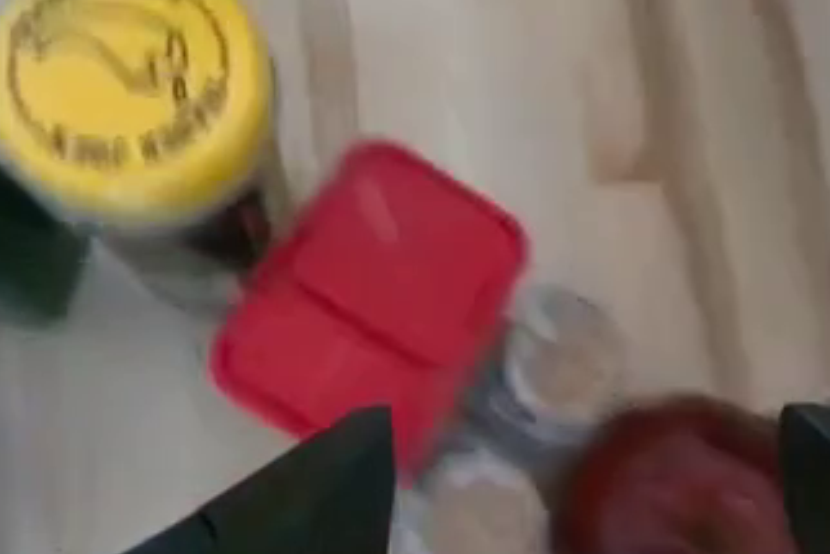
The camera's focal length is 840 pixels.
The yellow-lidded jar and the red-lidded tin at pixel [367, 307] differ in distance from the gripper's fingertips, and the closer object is the red-lidded tin.
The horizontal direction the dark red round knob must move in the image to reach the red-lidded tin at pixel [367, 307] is left.
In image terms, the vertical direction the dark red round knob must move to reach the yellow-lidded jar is up.
